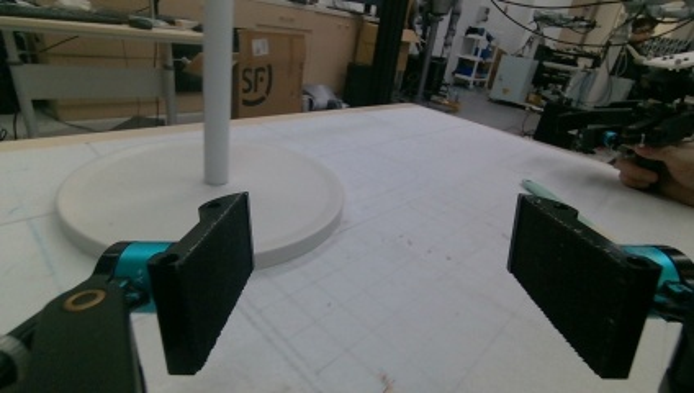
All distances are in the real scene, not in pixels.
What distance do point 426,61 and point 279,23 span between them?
1.815 meters

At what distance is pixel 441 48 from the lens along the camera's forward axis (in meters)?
4.724

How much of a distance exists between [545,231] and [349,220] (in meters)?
0.207

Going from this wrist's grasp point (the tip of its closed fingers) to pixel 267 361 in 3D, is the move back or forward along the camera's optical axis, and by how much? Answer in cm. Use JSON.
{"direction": "forward", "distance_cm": 4.9}

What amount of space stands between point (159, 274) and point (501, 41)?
19.211 ft

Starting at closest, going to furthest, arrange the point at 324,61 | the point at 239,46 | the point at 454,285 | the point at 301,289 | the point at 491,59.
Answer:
the point at 301,289 < the point at 454,285 < the point at 239,46 < the point at 324,61 < the point at 491,59

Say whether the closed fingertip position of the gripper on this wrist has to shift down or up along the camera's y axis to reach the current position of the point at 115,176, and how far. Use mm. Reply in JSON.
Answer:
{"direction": "up", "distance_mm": 24}

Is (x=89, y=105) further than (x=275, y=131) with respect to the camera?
Yes

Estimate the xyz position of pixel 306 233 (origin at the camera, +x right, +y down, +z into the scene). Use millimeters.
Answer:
(-28, 25, 244)

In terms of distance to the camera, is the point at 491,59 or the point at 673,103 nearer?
the point at 673,103

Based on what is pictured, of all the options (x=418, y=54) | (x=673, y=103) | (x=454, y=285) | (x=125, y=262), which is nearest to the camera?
(x=125, y=262)

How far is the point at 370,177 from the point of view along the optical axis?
0.375 metres

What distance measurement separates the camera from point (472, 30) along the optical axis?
4946 millimetres

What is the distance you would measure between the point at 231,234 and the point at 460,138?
53.8cm

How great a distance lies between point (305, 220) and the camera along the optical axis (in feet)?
0.853

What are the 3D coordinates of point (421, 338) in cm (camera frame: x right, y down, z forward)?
(4.0, 7.5, 18.9)

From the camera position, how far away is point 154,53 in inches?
82.17

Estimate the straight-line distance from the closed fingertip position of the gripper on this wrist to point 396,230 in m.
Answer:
0.177

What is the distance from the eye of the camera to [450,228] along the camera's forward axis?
0.990ft

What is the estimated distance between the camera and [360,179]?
1.198 ft

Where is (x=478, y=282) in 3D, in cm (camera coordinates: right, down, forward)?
(8.9, 5.8, 23.9)

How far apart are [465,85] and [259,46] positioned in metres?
4.573

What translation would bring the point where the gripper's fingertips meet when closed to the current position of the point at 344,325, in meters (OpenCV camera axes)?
(-0.011, 0.061, 0.075)

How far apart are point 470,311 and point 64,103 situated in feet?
8.804

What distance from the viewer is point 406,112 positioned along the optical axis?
690 mm

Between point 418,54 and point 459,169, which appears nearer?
point 459,169

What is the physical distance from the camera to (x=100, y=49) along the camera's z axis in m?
1.974
